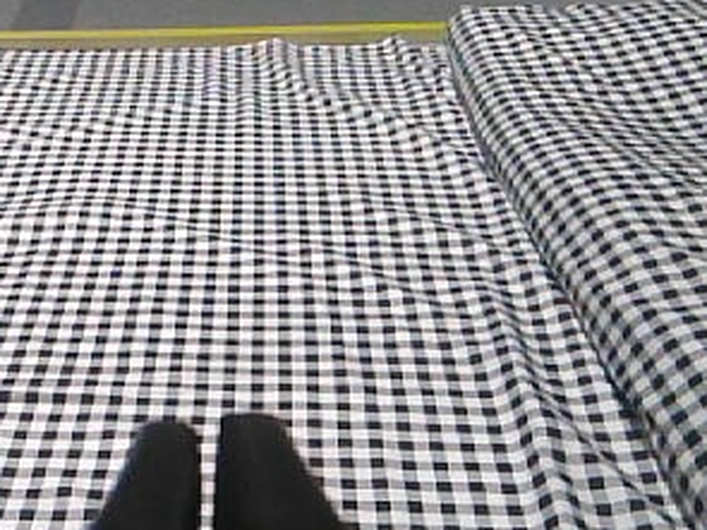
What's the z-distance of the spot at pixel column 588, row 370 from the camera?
90.7 cm.
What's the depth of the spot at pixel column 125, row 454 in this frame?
81.5 cm.
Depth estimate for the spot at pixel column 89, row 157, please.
122.4 cm.
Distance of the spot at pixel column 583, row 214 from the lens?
101.6 cm.
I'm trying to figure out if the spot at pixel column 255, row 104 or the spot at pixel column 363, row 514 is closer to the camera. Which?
The spot at pixel column 363, row 514.
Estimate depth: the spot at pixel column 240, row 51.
150.7 cm.
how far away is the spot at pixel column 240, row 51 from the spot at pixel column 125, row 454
80.2 cm.
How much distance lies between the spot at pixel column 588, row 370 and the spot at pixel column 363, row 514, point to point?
22.6 cm.
